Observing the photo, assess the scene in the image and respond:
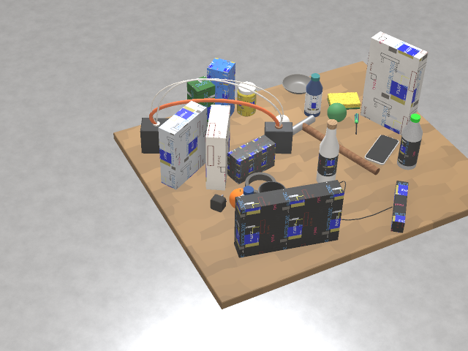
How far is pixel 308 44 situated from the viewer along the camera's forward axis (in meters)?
4.75

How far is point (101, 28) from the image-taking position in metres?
4.83

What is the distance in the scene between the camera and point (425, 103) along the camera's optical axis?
4.36 m

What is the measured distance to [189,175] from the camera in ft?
9.00

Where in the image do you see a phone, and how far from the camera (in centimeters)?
[382,150], 285.5 centimeters

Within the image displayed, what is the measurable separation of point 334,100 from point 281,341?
3.021 ft

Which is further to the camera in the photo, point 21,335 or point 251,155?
point 21,335

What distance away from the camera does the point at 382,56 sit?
2.81 meters

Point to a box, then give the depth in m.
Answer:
[393,82], 2.833 m

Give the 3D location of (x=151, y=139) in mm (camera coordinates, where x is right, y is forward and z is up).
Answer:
(-267, 2795, 116)

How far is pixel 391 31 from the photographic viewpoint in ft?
15.96

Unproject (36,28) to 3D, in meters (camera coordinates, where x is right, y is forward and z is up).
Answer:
(-1.098, 4.829, 0.818)

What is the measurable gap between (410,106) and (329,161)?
37.8cm

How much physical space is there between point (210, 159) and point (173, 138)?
0.446ft

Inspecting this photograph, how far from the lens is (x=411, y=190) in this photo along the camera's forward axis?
2.72m

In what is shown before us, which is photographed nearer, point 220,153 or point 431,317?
point 220,153

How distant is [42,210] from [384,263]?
146.5 centimetres

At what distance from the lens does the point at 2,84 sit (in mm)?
4426

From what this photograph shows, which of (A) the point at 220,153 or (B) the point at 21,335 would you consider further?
(B) the point at 21,335
